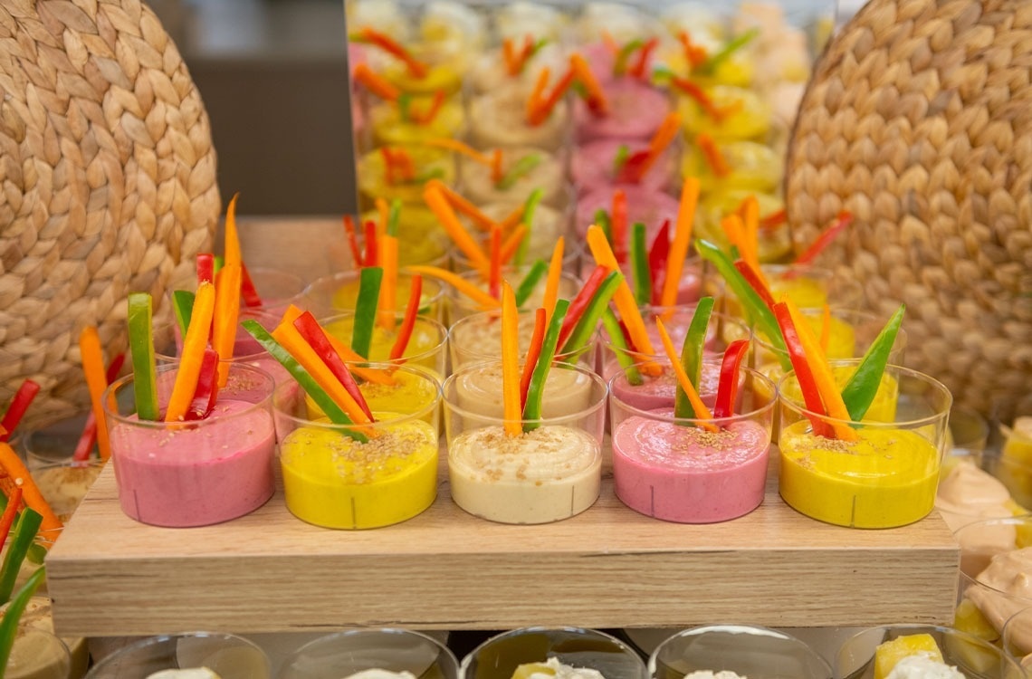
How long is the buffet display tray at 493,570? Answer in centimetres. Roughly is fine.
It comes to about 39cm.

How long is the glass rim at 167,639 from one end to the other? Answer in centimetres. Roughly is fine.
I'd guess 7cm.

Judging by the image, how wide do you think the clear glass cup at 194,452 is? Answer in centimetres. Roughly is fine.
7cm

how long is the yellow dip at 860,476 actually, not in the image
Answer in centimetres. Roughly is fine.
7cm, roughly.

